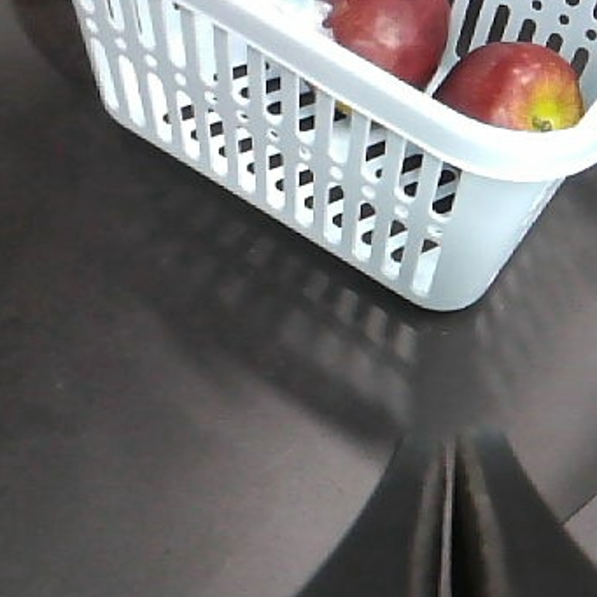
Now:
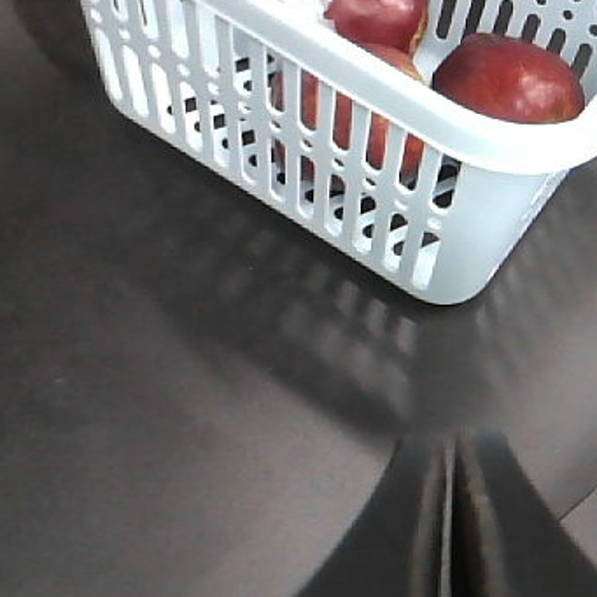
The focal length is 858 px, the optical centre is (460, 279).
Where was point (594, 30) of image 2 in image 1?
[591, 35]
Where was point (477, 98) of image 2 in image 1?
[477, 106]
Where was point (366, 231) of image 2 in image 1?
[365, 238]
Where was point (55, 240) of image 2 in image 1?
[55, 246]
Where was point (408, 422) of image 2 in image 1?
[407, 427]
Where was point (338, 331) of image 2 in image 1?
[337, 338]
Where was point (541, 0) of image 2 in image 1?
[537, 5]
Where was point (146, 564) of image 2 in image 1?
[145, 570]
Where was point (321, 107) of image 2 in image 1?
[319, 115]
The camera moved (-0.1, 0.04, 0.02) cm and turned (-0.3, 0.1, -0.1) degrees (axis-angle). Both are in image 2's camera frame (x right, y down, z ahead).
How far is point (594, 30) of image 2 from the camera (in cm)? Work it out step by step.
Match in image 1: (591, 35)
Lens distortion: small
With the camera's turn undone = (591, 35) rotated by (0.3, -0.1, 0.1) degrees = (590, 30)
Shift in x = 590 − 594 = -4 px, too small to triangulate
Estimated depth ≈ 44.7 cm
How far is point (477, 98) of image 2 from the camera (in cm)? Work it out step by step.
Match in image 1: (477, 106)
Lens distortion: small
With the camera's turn undone = (477, 106) rotated by (0.3, -0.1, 0.1) degrees = (476, 101)
Shift in y = 101 − 98 = 3 px, too small to triangulate
Estimated depth ≈ 41.7 cm
